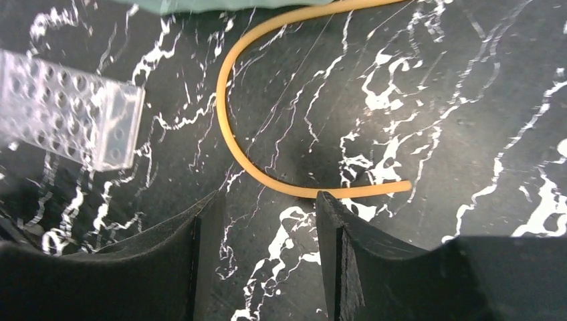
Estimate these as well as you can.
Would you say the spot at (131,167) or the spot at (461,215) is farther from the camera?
the spot at (131,167)
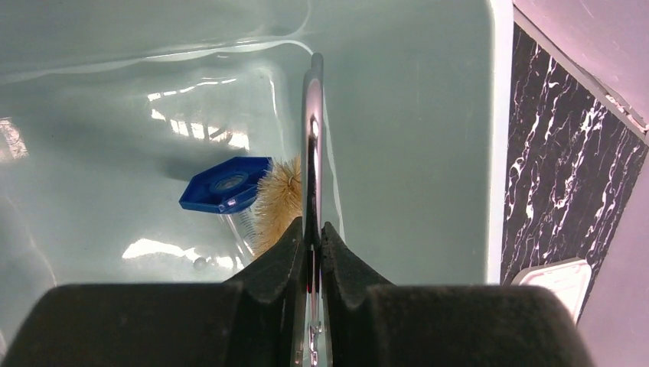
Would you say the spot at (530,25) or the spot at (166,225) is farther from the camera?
the spot at (530,25)
